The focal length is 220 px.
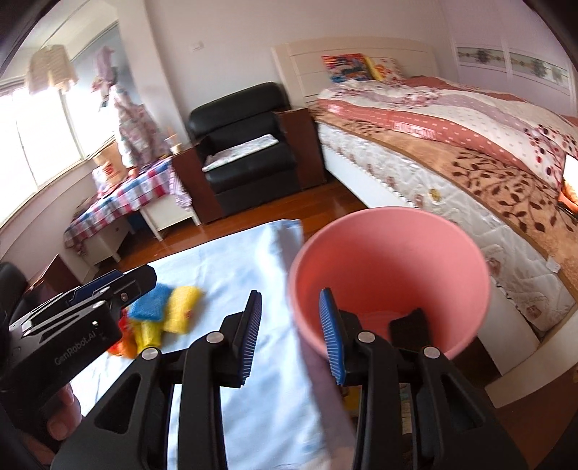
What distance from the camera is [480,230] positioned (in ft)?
1.21

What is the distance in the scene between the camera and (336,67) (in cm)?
141.4

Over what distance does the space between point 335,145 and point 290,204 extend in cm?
47.3

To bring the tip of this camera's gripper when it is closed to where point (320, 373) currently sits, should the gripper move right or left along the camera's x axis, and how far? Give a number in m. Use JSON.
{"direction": "right", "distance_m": 0.027}

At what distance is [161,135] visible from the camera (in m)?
1.48

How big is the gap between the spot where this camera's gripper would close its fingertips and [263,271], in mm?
183

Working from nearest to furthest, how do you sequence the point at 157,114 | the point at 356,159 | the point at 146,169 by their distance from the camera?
the point at 356,159, the point at 146,169, the point at 157,114

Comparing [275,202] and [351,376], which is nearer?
[351,376]

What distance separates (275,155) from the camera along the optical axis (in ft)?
4.22

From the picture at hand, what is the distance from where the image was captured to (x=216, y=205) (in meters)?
1.41

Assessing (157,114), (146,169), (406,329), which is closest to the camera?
(406,329)

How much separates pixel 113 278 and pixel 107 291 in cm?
5.9

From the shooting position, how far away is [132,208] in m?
1.29

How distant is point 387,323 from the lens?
37.3 cm

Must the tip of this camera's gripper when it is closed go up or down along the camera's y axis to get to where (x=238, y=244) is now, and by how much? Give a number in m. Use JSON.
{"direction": "up", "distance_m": 0.026}

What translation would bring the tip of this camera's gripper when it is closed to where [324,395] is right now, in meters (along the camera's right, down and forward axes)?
(0.030, 0.105, 0.034)

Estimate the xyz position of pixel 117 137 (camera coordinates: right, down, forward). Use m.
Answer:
(-1.308, -0.762, 1.180)

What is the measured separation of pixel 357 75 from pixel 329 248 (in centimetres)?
184.3

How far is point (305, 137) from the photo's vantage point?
1271 mm

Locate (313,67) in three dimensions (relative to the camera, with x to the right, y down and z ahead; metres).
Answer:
(0.189, -1.428, 1.454)

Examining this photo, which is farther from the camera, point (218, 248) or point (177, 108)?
point (177, 108)

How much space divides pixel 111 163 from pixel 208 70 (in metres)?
1.13

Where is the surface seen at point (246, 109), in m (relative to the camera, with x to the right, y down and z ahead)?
(-0.353, -1.031, 1.540)

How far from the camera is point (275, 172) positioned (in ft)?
4.41

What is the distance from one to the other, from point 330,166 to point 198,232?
3.286 ft

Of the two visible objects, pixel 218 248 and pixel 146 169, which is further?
pixel 146 169

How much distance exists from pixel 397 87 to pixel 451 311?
1.67 metres
